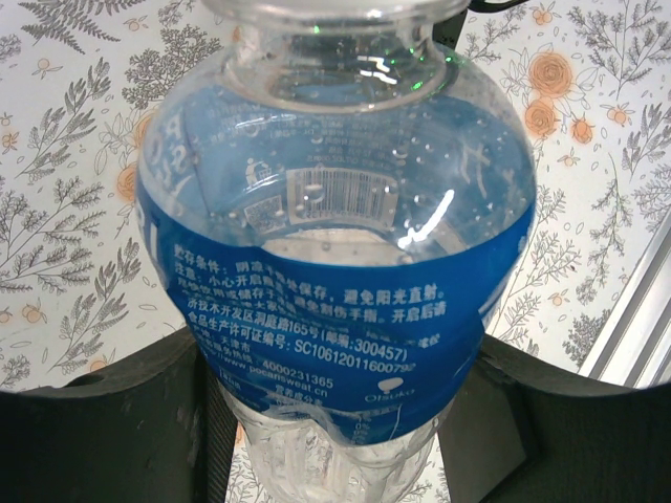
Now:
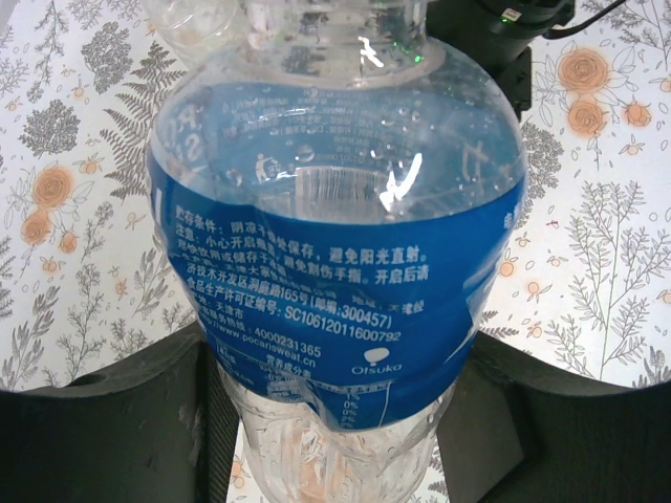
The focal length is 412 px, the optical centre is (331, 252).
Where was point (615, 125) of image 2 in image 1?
[562, 134]
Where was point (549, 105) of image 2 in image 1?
[513, 96]
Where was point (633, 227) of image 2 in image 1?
[549, 231]
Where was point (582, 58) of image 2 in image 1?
[553, 62]
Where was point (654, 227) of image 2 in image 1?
[565, 236]
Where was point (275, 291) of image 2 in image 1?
moved
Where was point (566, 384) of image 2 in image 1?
on the gripper
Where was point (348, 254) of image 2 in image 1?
moved
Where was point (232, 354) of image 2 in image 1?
on the gripper
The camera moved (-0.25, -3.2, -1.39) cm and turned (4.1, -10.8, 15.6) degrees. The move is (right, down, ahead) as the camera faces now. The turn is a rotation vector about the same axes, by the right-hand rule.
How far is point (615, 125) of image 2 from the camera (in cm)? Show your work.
Match in image 1: (562, 134)
Lens distortion: small
Without the rotation = (562, 134) rotated by (-4.1, 10.8, -15.6) degrees = (626, 78)
Shift in y = 78 − 125 = -47 px
Pixels from centre = 78 − 252 = -174 px
Depth = (focal length × move down − pixels from centre × move ahead) / shift = (412 × (-3.2) − (-174) × (-1.39)) / (-47) = (-1318.4 − 241.86) / (-47) = -1560.26 / (-47) = 33.2 cm
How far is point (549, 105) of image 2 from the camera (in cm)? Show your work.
Match in image 1: (513, 96)
Lens distortion: small
Without the rotation = (513, 96) rotated by (-4.1, 10.8, -15.6) degrees = (556, 59)
Shift in y = 59 − 105 = -46 px
Pixels from centre = 59 − 252 = -193 px
Depth = (focal length × move down − pixels from centre × move ahead) / shift = (412 × (-3.2) − (-193) × (-1.39)) / (-46) = (-1318.4 − 268.27) / (-46) = -1586.67 / (-46) = 34.5 cm
